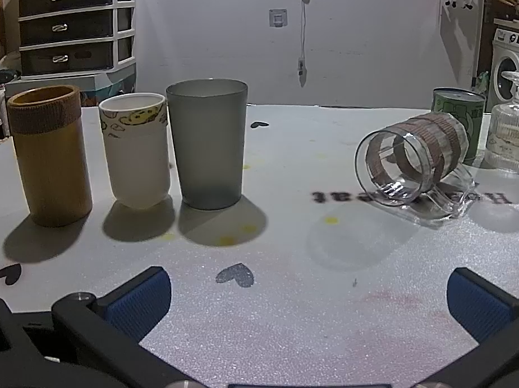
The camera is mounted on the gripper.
Of the grey tumbler @ (208, 110) and the green can @ (464, 104), the shallower in depth is the grey tumbler.
The grey tumbler @ (208, 110) is approximately 2.5 in in width.
The estimate for the length of the grey tumbler @ (208, 110) is 4.8 in.
